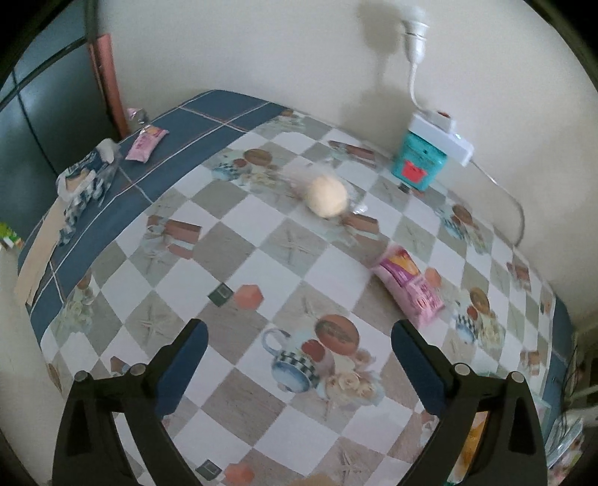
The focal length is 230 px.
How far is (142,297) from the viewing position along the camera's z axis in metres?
0.228

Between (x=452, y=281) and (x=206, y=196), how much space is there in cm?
38.3

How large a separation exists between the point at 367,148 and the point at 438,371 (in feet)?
1.437

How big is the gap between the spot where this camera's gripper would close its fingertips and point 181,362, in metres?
0.072

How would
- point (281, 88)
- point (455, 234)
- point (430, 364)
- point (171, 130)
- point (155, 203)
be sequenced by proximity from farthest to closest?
1. point (281, 88)
2. point (171, 130)
3. point (455, 234)
4. point (155, 203)
5. point (430, 364)

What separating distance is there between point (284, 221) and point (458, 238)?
0.295 meters

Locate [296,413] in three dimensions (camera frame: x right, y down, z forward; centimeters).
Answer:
(-0.1, 15.8, 19.3)

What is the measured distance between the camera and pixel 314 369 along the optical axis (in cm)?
21.8

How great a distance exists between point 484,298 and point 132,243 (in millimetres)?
538

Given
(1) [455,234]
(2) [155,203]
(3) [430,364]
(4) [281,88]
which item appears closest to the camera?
(3) [430,364]

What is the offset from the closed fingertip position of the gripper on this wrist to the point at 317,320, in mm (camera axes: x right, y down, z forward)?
(22, 34, 113)

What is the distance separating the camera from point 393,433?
0.605ft

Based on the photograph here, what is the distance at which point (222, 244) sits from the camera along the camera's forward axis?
0.275 m

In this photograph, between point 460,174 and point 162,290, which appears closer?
point 162,290

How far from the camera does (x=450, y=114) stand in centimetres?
27.5

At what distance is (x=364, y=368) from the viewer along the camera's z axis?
221 millimetres

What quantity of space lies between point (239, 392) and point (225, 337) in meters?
0.061

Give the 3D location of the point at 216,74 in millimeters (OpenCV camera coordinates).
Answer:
(-232, -516, 467)

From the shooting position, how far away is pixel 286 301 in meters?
0.250

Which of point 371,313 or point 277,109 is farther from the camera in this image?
point 277,109

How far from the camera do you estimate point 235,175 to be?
1.092ft

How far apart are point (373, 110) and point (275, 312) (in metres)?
0.407

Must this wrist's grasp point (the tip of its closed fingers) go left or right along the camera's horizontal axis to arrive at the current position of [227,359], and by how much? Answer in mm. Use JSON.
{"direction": "left", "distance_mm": 73}

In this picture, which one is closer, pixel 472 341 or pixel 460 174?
pixel 472 341

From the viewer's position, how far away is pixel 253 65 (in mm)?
406

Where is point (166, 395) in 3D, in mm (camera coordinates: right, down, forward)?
(-46, 49, 60)

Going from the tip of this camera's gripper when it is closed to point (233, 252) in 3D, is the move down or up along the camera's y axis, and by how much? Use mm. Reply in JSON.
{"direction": "up", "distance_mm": 40}
